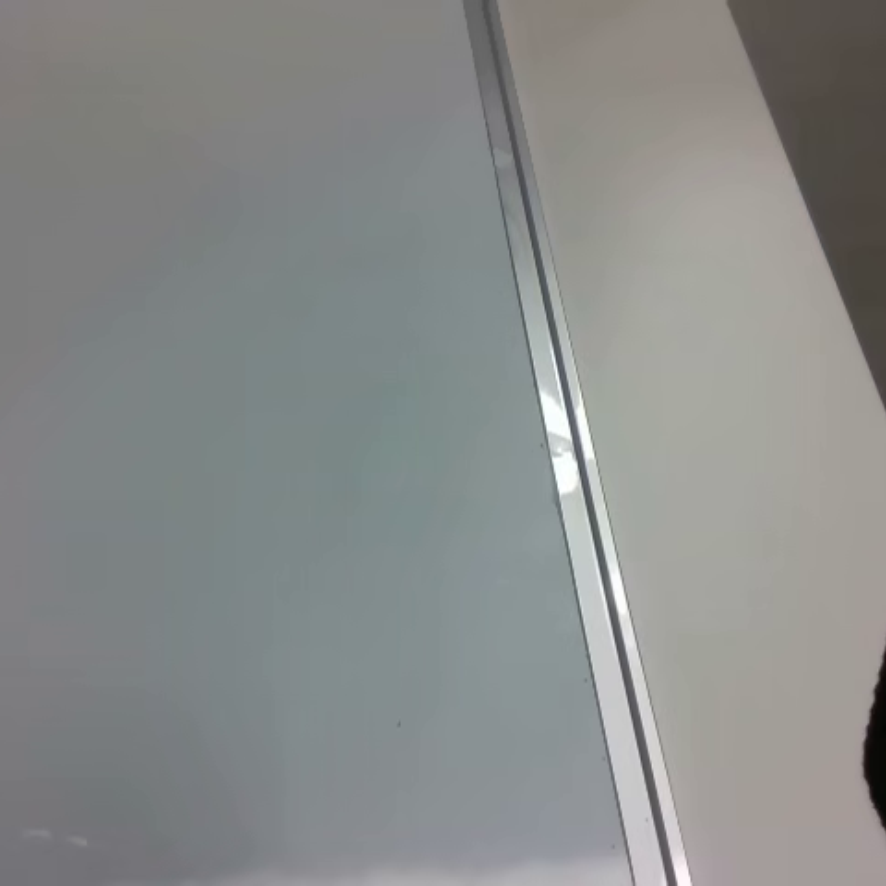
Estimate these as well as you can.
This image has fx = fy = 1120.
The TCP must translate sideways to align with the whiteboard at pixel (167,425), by 0.085 metres to the left.
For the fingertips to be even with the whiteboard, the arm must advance 0.347 metres.
